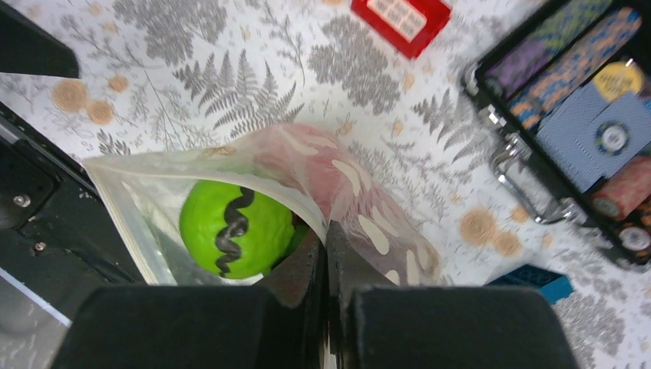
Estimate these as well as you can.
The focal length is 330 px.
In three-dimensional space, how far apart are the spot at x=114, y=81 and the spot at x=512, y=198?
0.494 meters.

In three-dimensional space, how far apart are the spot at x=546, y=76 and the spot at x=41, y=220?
0.592 meters.

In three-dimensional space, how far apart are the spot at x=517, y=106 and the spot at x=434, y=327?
0.398 meters.

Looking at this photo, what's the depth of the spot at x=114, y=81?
0.385 meters.

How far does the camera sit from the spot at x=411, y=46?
0.381 meters.

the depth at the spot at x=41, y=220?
0.372 meters.

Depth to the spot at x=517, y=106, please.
0.361 meters.

